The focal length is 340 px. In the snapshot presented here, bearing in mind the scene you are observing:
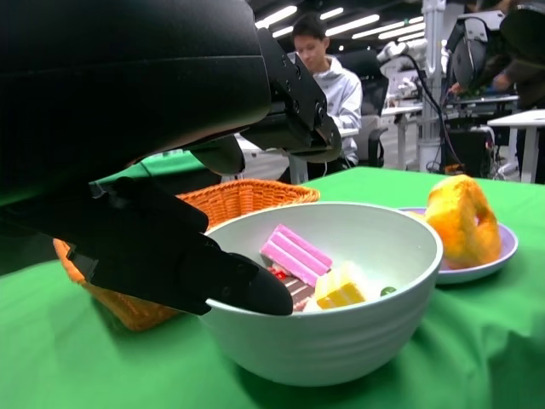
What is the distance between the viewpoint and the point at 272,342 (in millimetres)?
188

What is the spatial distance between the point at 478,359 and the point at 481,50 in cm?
25.7

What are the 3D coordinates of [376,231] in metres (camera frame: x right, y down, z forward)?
(0.097, 0.026, 0.328)

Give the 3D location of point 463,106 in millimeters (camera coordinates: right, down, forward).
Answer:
(1769, -946, 3160)

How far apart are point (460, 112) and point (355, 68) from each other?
152.9 centimetres

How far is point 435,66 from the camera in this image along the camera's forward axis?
2446 millimetres

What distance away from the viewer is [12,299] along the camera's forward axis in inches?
16.34

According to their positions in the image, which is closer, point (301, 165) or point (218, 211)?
point (218, 211)

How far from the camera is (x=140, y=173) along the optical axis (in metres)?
0.98

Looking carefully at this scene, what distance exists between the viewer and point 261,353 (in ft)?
0.65

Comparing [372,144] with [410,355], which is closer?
[410,355]

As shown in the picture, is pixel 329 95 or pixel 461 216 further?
pixel 329 95

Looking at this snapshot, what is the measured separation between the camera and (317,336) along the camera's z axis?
182 mm

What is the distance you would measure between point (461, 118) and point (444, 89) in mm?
610

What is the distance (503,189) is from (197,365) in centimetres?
62.0

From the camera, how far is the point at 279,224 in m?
0.34

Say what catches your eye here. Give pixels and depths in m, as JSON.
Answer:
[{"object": "basket", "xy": [229, 199], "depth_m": 0.526}, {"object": "person", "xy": [327, 80], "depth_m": 1.667}, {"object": "outer wall", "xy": [341, 333], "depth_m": 0.183}]

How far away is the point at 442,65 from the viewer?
2.50m
